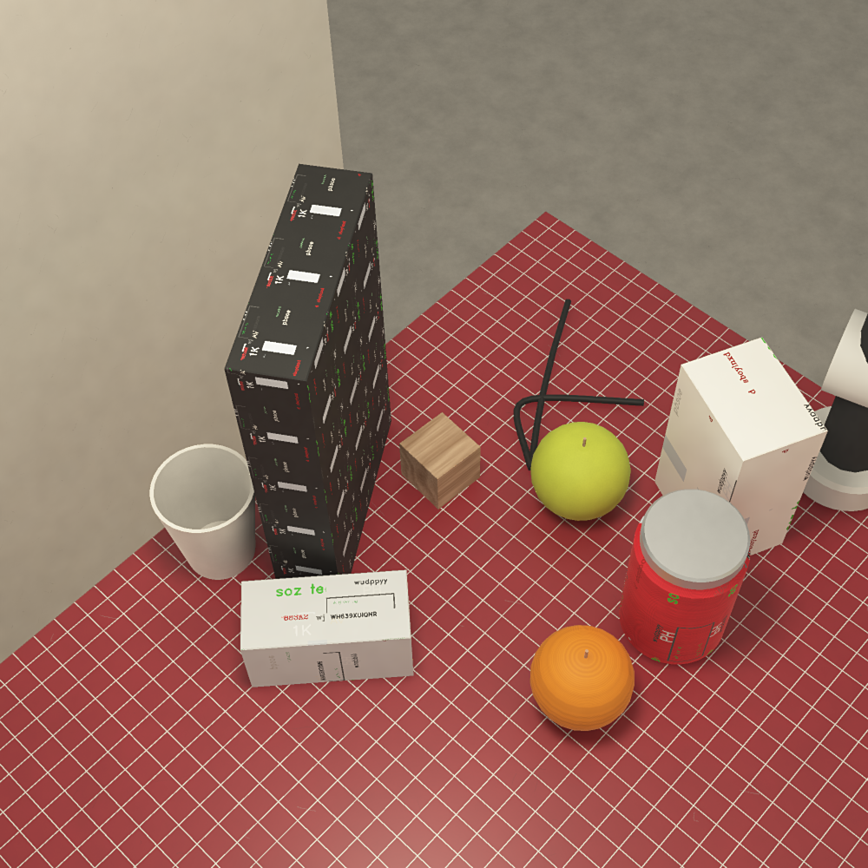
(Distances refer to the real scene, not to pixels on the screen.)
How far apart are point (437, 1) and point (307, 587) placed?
2.278 meters

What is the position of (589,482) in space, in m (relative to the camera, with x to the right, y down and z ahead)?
(0.125, 0.039, 1.051)

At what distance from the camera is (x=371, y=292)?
98.2 centimetres

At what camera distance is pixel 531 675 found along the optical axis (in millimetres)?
981

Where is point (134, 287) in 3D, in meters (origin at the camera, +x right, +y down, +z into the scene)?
(-0.322, -0.158, 1.408)

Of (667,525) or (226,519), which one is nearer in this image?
(667,525)

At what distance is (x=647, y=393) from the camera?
1.183 m

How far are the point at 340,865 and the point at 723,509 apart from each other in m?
0.379

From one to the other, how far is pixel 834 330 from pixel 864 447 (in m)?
1.432

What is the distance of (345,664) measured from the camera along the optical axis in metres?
1.004

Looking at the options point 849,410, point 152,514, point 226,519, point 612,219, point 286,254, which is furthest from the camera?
point 612,219

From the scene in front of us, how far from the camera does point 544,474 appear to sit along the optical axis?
1.065 metres

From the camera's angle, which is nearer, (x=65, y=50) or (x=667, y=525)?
(x=667, y=525)

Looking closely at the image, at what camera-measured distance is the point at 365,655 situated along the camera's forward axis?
99.4 centimetres

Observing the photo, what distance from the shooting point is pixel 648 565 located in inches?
37.19

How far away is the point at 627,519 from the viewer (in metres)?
1.108

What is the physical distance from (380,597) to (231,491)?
0.557ft

